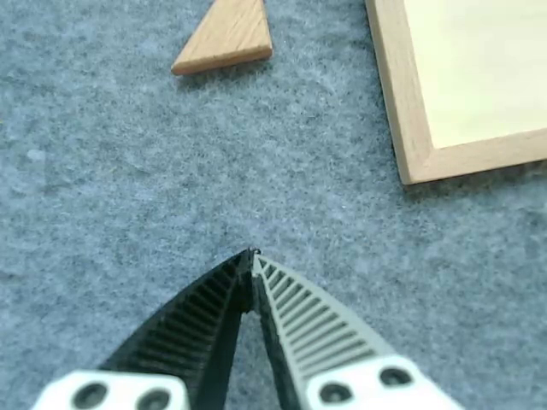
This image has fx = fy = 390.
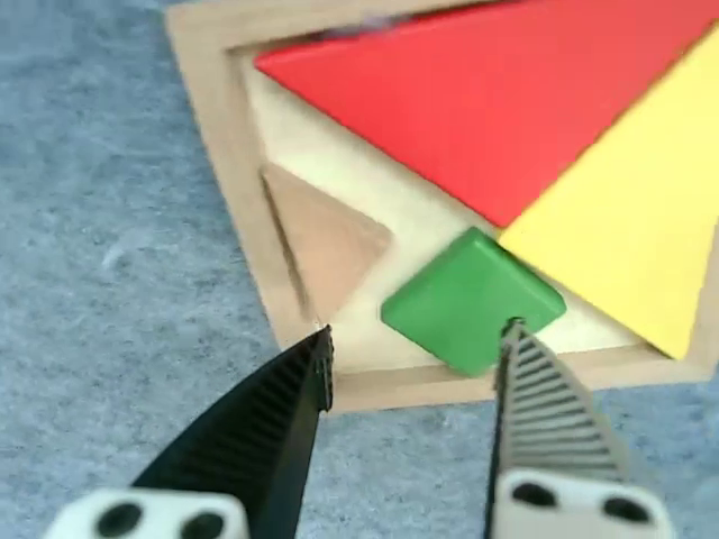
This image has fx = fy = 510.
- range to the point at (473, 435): 18.1 cm
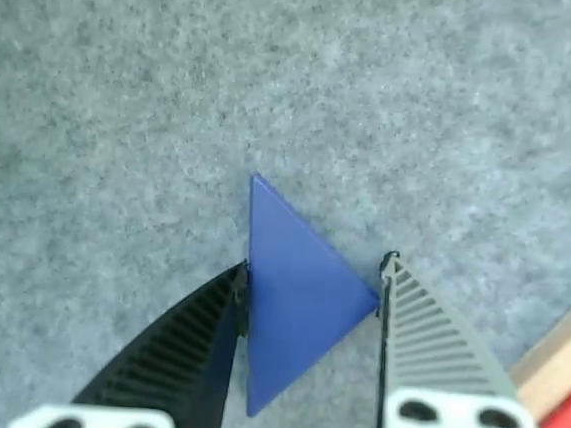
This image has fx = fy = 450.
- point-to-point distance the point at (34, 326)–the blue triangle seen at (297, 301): 8.1 cm
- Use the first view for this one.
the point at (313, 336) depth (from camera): 8.9 cm
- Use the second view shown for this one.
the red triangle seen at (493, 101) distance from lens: 10.5 cm
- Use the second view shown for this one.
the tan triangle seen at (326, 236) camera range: 13.0 cm
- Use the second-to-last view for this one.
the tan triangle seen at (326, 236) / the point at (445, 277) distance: 3.3 cm
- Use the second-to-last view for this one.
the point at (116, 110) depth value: 12.3 cm
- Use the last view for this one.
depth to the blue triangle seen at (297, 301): 12.2 cm
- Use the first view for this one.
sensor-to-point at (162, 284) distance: 13.2 cm
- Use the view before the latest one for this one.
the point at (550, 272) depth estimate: 12.7 cm
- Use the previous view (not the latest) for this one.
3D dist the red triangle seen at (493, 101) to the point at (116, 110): 8.8 cm
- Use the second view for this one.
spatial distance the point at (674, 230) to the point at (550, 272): 2.9 cm
